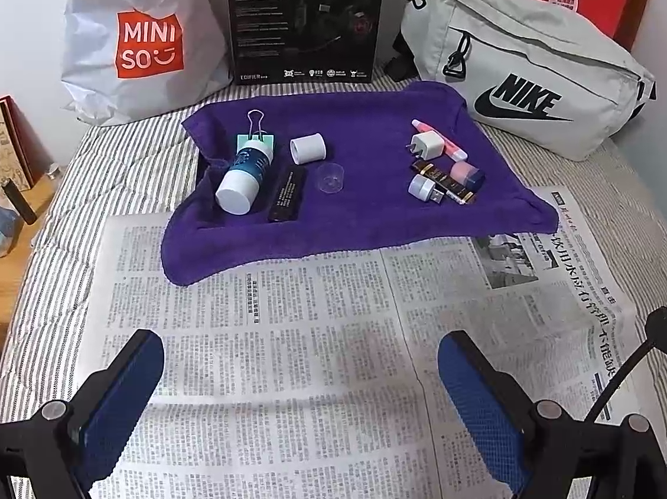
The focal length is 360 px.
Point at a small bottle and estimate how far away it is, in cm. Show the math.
Position in the image: (236, 195)
Opposite edges: (229, 168), (261, 185)
Size in the image = sqrt((261 - 229)^2 + (185 - 168)^2) = 36 px
True size ≈ 3.5 cm
Distance = focal length * true size / size in the image = 360 * 3.5 / 36 = 35.0 cm
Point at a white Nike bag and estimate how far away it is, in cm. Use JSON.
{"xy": [531, 68], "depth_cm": 37.5}
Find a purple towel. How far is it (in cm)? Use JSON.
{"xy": [367, 131], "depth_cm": 43.3}
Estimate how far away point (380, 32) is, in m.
0.539
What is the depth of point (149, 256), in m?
0.320
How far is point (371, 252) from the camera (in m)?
0.327
